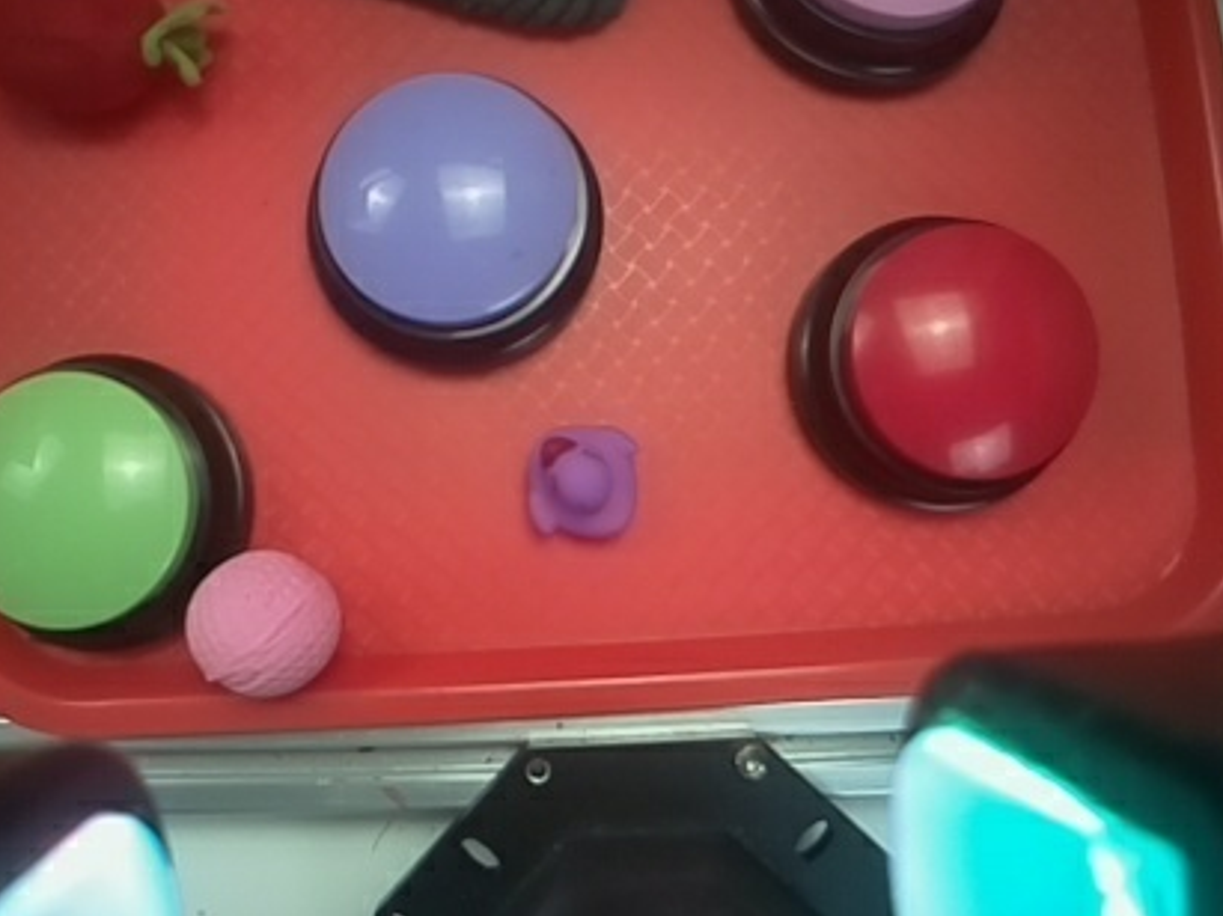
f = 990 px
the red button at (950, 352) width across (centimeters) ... 7.4
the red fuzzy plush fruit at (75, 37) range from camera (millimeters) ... 264
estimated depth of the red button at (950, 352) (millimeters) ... 257
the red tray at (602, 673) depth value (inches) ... 10.9
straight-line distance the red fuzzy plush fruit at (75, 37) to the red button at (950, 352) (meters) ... 0.253
